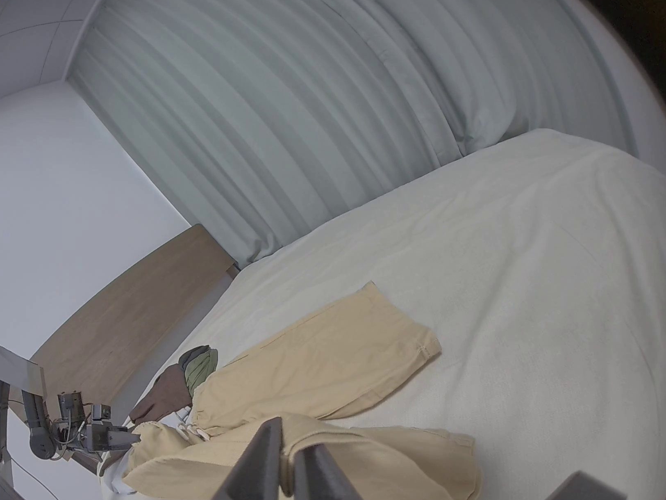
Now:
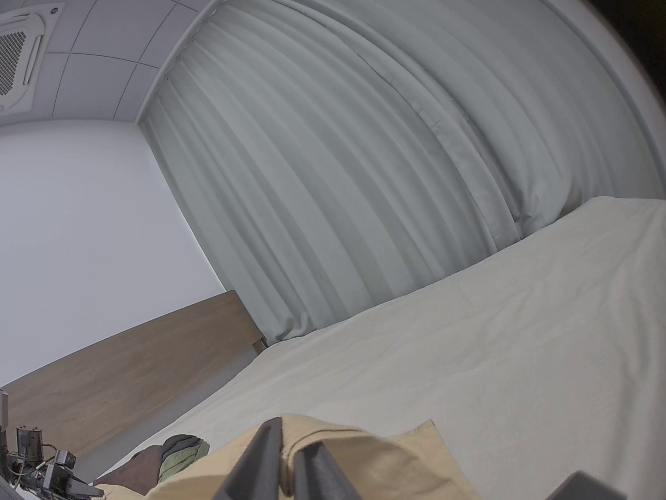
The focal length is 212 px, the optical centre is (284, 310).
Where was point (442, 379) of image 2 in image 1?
[380, 260]
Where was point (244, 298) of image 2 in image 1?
[211, 229]
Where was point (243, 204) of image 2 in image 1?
[196, 137]
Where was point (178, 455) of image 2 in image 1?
[195, 361]
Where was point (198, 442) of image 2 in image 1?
[208, 348]
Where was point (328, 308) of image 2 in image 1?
[290, 225]
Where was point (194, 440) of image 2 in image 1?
[204, 348]
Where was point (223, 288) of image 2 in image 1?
[187, 223]
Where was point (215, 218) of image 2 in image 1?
[168, 156]
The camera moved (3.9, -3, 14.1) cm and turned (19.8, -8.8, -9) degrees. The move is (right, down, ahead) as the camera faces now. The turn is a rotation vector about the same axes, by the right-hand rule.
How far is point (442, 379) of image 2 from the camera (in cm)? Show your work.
Same point in image 1: (380, 260)
Lens distortion: too large to triangulate
Depth: about 28.3 cm
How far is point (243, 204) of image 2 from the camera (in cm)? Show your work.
Same point in image 1: (196, 137)
Lens distortion: too large to triangulate
Depth: about 118.3 cm
